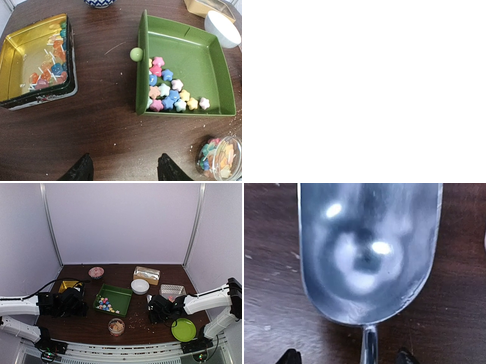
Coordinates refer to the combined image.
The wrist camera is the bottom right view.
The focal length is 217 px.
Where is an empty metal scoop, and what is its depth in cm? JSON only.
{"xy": [369, 200], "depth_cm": 11.3}
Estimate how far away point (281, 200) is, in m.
0.131
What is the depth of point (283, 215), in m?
0.130
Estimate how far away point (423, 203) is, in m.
0.111
